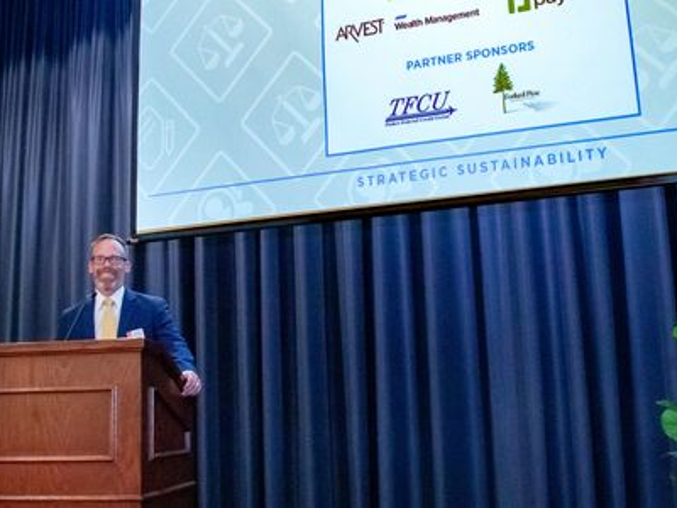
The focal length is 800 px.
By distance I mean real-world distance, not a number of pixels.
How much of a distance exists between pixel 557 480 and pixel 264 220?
1.43 metres

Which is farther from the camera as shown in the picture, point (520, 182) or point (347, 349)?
point (347, 349)

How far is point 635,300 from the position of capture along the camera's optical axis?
116 inches

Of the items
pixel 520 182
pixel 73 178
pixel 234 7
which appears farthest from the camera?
pixel 73 178

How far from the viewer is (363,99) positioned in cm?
285

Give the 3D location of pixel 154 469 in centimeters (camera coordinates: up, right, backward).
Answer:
(-54, -46, -200)

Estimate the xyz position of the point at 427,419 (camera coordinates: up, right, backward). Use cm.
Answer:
(-64, 35, -312)

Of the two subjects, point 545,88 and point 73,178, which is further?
point 73,178

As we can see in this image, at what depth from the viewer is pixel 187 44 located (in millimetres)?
3175

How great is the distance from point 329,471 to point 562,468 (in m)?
0.89

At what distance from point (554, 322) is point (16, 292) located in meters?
2.45

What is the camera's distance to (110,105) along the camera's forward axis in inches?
149

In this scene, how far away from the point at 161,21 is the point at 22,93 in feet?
3.68

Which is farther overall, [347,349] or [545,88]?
[347,349]

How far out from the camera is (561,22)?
2680 millimetres

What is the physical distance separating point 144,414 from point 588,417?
1.70 m

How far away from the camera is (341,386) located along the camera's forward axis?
3245 mm

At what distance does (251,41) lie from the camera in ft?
10.1

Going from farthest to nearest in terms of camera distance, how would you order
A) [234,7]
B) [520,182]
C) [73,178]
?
1. [73,178]
2. [234,7]
3. [520,182]

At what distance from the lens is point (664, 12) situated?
2.65 metres

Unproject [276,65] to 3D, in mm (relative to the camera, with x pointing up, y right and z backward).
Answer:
(711, -233, -3005)

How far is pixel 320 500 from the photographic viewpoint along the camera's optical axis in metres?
3.15

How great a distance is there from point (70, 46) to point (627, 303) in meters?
2.83
